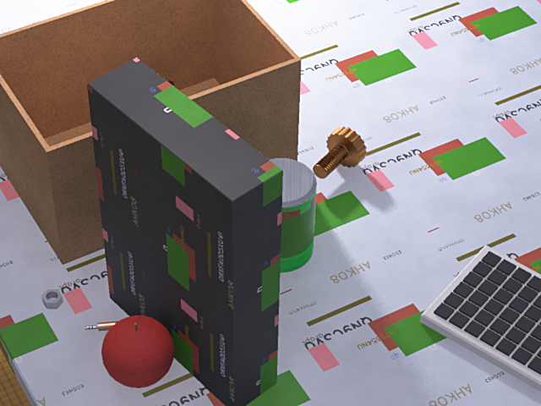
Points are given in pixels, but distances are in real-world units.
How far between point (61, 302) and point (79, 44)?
0.310 meters

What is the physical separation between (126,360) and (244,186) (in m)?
0.273

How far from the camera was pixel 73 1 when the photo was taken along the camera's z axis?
1.824 metres

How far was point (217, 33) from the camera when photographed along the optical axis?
1.650m

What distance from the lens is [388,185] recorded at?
1586 mm

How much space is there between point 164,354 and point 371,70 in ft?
1.816

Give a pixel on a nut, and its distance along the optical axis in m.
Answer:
[52, 294], 1.455 m

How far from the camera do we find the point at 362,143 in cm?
157.9

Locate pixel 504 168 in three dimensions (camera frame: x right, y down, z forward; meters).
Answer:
(0.277, -0.041, 1.609)

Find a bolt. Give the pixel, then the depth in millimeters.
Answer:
[341, 151], 1579 millimeters

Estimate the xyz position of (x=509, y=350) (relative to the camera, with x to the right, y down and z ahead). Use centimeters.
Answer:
(24.5, 15.1, 139.5)

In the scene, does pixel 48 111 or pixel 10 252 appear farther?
pixel 48 111

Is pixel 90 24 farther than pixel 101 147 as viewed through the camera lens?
Yes

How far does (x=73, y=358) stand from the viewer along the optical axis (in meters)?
1.402

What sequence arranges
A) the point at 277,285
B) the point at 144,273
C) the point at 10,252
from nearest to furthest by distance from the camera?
1. the point at 277,285
2. the point at 144,273
3. the point at 10,252

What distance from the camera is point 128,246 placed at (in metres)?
1.353

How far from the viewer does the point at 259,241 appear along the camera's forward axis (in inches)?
47.43

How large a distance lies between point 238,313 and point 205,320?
0.193 ft

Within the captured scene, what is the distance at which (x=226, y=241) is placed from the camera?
1.183 m
